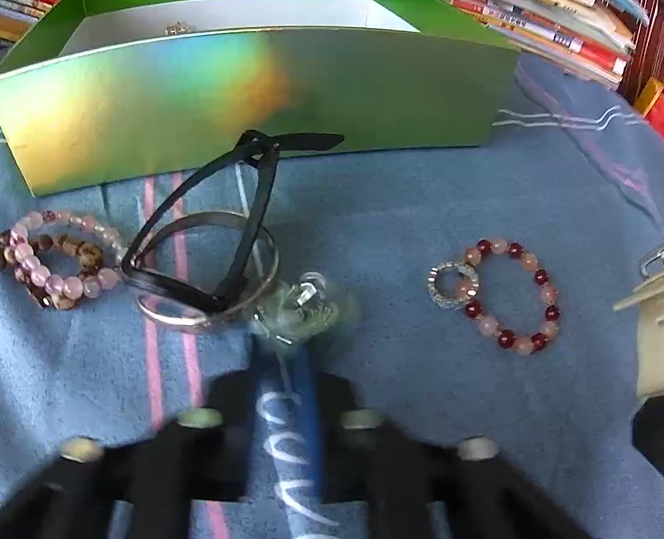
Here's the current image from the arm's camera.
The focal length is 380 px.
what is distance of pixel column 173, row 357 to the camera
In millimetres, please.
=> Around 124 millimetres.
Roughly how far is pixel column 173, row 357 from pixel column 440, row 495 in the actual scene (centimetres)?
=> Just about 9.8 centimetres.
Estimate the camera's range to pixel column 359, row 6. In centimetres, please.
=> Maybe 30.4 centimetres.
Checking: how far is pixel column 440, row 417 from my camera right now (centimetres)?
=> 12.7 centimetres, roughly.
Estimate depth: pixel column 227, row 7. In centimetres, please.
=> It's 26.7 centimetres away.
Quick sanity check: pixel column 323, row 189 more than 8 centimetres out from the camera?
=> Yep
